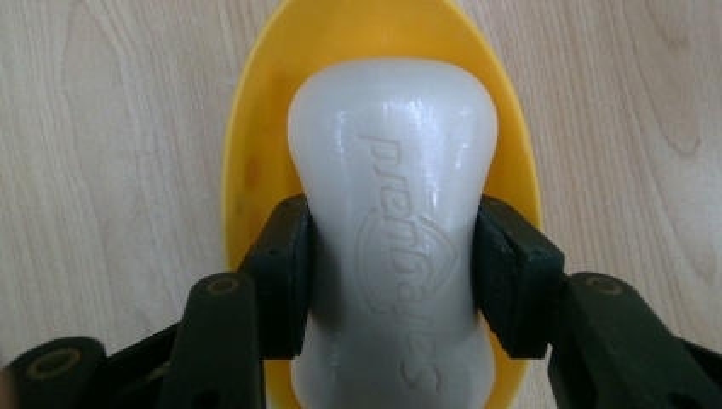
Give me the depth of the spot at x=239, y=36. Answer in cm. 14.1
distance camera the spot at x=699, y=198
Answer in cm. 14.5
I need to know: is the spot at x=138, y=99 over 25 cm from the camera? no
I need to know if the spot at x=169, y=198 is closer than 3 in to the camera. no
